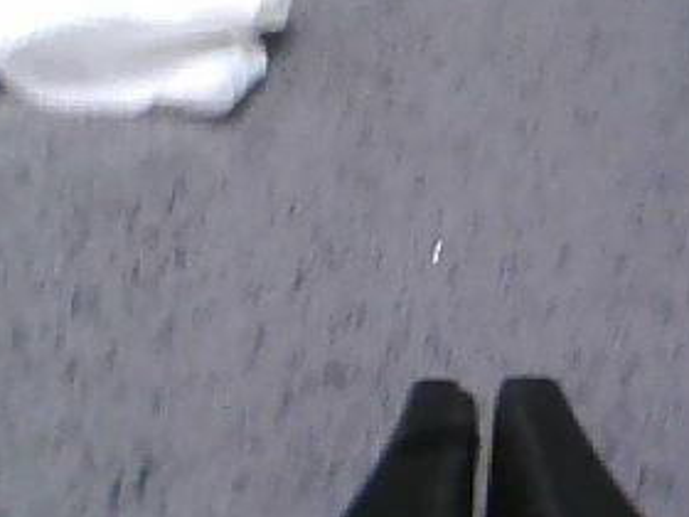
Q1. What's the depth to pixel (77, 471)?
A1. roughly 21.8 cm

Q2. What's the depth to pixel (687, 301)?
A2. roughly 28.2 cm

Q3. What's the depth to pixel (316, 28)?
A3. roughly 38.0 cm

